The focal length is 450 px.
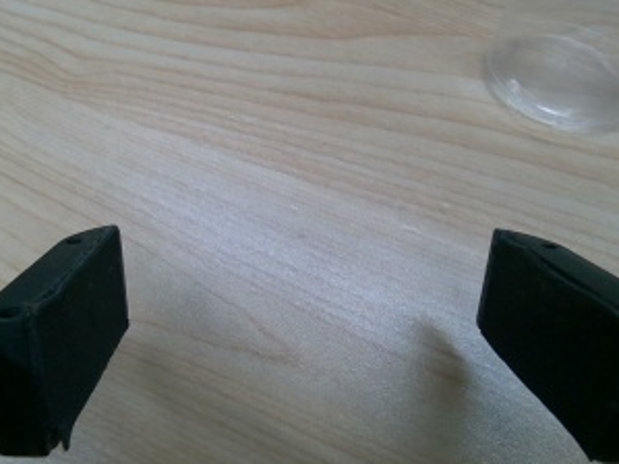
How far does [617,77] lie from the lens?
145 millimetres

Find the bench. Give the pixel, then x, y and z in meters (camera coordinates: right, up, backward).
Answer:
(187,112), at (-0.040, 0.039, -0.144)

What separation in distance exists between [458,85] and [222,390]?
0.125m

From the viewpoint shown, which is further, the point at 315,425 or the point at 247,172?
the point at 247,172

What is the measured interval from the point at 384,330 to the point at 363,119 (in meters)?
0.070

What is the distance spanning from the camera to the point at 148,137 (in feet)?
0.452

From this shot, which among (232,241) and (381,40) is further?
(381,40)

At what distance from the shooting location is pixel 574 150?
148 mm

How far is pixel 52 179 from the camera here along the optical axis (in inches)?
5.01

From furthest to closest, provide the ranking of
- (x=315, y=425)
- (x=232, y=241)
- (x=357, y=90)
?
(x=357, y=90)
(x=232, y=241)
(x=315, y=425)

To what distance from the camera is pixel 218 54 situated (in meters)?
0.158

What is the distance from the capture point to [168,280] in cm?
11.5

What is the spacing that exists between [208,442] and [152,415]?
0.047ft

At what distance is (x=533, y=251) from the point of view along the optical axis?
85 millimetres

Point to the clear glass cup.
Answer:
(562, 81)

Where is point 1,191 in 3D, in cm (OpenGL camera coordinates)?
(-9.1, 1.2, -12.4)

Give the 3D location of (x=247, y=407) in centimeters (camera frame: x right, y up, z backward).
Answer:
(-1.4, -4.0, -10.2)

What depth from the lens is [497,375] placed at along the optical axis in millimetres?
111

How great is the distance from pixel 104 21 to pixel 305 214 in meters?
0.112
